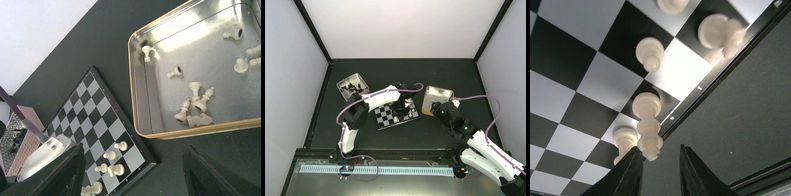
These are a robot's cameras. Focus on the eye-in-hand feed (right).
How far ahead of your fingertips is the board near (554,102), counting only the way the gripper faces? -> Roughly 2.1 centimetres.
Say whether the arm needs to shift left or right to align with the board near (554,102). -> Left.
